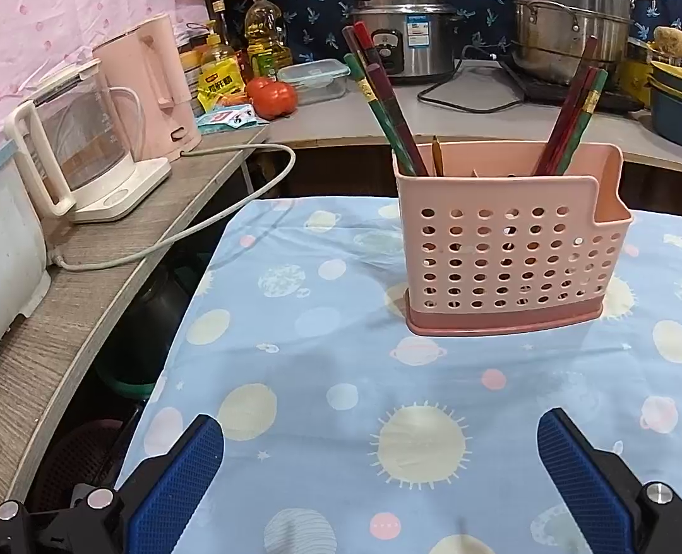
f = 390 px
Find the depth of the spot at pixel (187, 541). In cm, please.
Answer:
About 21.4 centimeters.
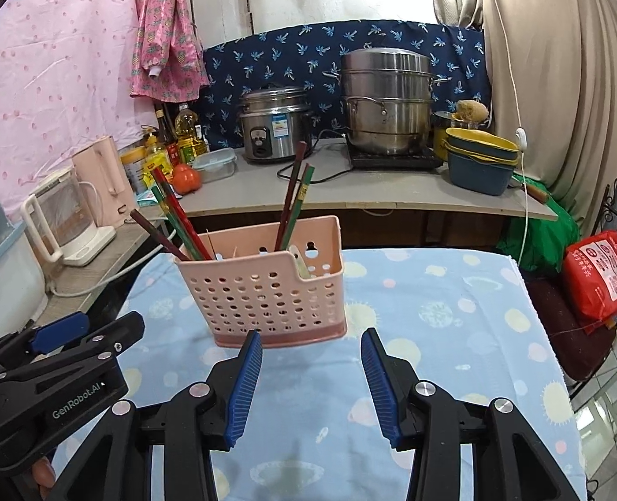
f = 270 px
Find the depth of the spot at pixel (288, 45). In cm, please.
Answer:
About 86.0 centimeters.
